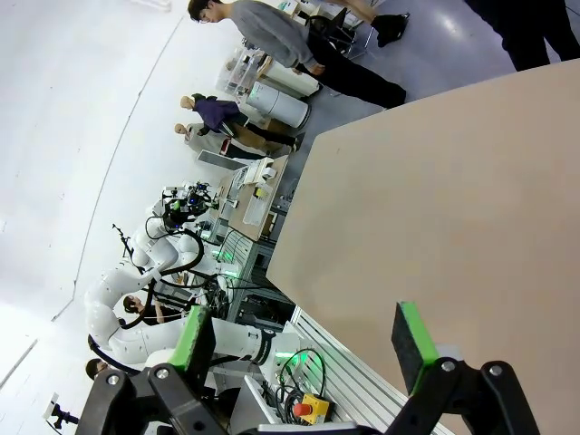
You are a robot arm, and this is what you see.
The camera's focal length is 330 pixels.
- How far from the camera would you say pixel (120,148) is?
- Roughly 352.5cm
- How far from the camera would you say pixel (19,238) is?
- Roughly 319.7cm
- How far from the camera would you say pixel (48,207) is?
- Roughly 330.4cm
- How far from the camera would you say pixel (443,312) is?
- Roughly 47.2cm
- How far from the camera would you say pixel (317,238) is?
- Roughly 97.0cm
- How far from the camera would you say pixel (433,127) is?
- Roughly 63.9cm
